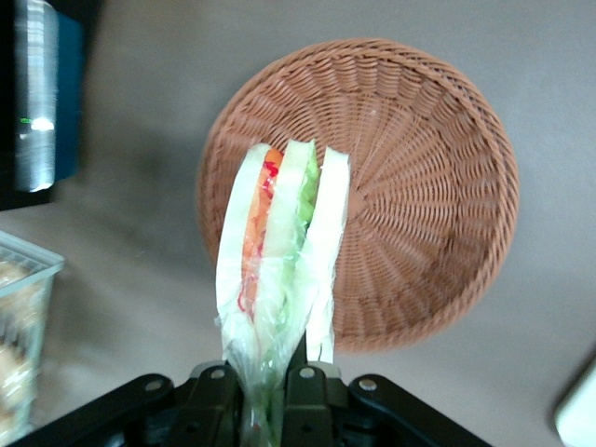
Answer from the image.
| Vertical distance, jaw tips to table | 24.5 centimeters. |
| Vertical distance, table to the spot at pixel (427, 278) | 2.2 centimeters. |
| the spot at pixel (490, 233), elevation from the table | 5.2 centimeters. |
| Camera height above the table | 38.7 centimeters. |
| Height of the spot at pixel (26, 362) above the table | 3.5 centimeters. |
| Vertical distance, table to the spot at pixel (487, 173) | 4.5 centimeters. |
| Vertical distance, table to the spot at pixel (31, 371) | 3.2 centimeters. |
